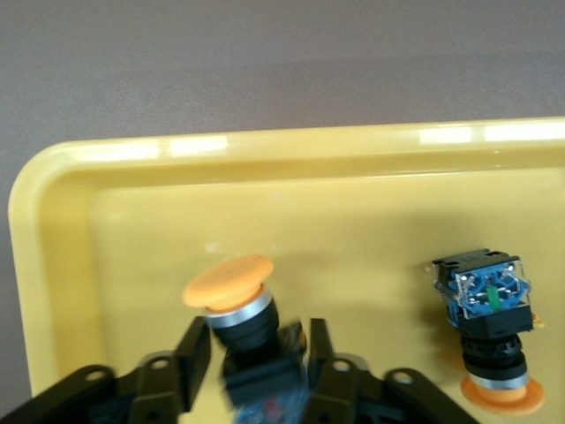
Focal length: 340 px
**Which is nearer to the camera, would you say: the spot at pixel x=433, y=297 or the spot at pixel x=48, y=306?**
the spot at pixel x=48, y=306

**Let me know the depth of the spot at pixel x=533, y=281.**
~19.9 cm

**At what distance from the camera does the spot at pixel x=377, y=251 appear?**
~19.7 cm

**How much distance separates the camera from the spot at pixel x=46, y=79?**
~19.0 cm

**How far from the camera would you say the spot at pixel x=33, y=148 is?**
~19.4 cm

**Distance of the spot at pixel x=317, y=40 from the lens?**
~18.7 cm

